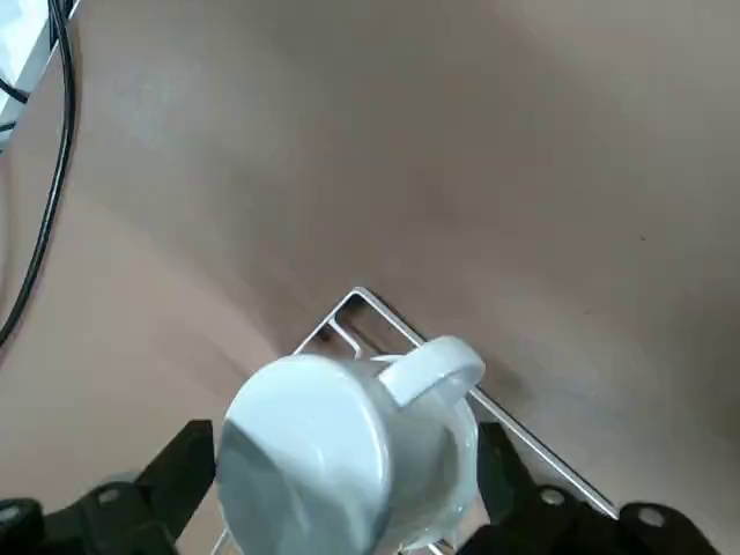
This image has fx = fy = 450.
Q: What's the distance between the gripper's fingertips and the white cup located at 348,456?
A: 0.034 meters
